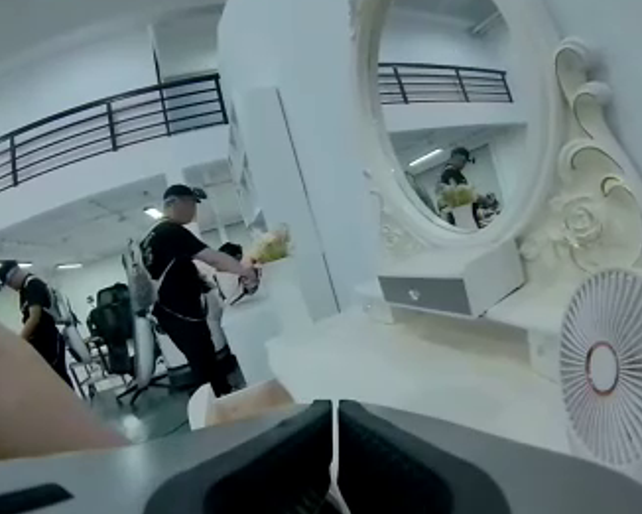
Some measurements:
the spot at x=574, y=383 distance from viewpoint (mm)	194
the spot at x=170, y=46 depth value (mm)	3557
camera-to-spot at x=471, y=233 distance (mm)	548
depth of the spot at x=570, y=235 (mm)	341
the spot at x=499, y=398 z-depth (mm)	331
measured depth of the spot at x=357, y=69 (mm)	704
the spot at x=292, y=369 distance to camera (mm)	656
